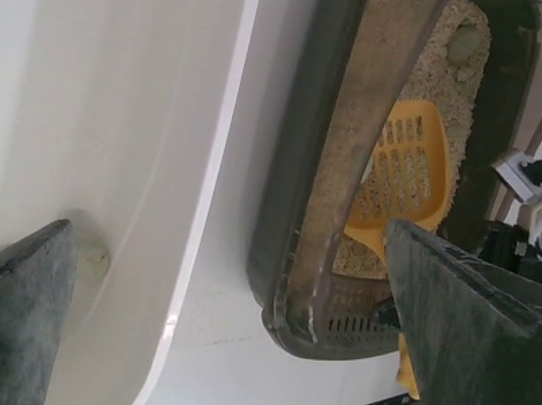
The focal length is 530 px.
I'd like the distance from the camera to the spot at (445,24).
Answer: Approximately 48.5cm.
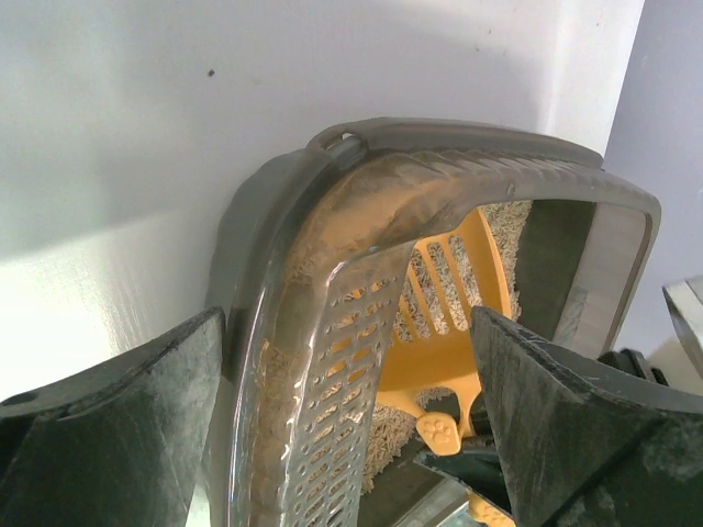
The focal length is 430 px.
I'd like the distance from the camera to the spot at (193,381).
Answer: Approximately 11.7cm.
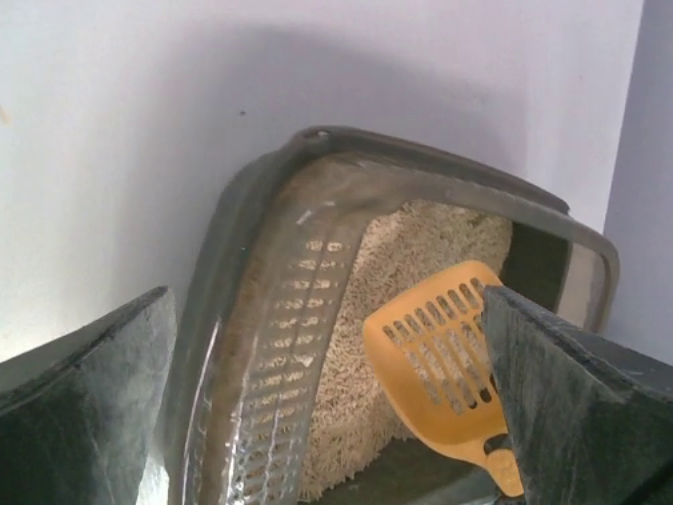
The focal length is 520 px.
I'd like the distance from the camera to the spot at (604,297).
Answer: Approximately 42.6cm.
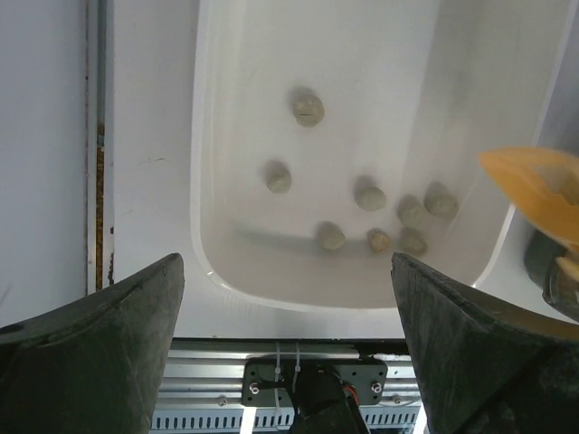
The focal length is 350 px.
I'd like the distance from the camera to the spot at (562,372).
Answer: Approximately 5.7cm.
